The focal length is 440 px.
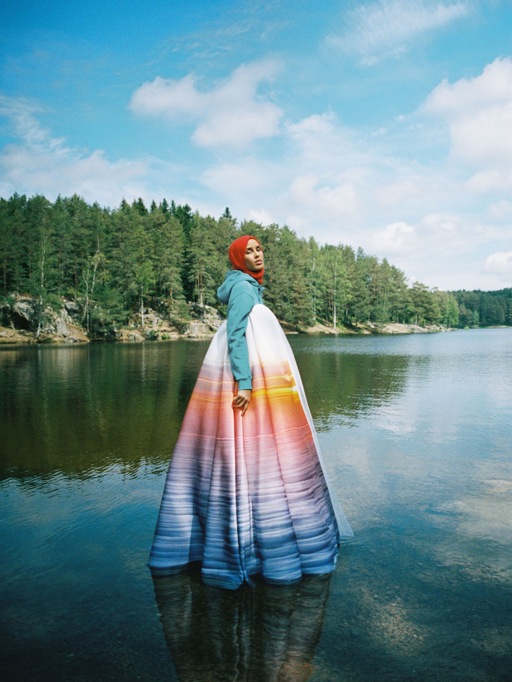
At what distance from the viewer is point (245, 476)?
106 inches

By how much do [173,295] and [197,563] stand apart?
187 ft

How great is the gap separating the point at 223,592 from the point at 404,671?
1085 millimetres

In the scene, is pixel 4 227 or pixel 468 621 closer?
pixel 468 621

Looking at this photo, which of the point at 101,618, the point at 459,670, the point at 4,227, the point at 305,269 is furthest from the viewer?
the point at 305,269

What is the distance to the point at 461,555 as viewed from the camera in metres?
2.95

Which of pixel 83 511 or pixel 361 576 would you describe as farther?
pixel 83 511

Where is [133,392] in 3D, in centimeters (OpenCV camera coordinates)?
(-300, 127, 1087)

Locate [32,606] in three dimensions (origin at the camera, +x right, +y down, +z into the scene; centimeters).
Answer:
(-125, 149, 249)

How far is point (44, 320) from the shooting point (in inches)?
1677

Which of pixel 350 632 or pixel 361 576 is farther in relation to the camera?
pixel 361 576

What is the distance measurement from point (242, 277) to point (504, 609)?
7.91 ft

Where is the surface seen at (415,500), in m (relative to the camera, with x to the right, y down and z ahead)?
(1.42, 1.41, 3.93)

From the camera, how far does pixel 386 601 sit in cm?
247

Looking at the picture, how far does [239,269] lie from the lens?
308 centimetres

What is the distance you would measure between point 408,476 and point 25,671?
3.66 metres

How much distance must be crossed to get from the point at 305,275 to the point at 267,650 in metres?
72.7

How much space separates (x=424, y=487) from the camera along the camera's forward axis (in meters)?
4.25

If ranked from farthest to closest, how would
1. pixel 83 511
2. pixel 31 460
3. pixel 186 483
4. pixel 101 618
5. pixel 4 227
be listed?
pixel 4 227 > pixel 31 460 > pixel 83 511 > pixel 186 483 > pixel 101 618

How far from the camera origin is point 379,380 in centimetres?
1319

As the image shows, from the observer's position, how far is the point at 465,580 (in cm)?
267

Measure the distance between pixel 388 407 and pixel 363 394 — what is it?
5.62ft

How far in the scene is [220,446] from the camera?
9.12 feet
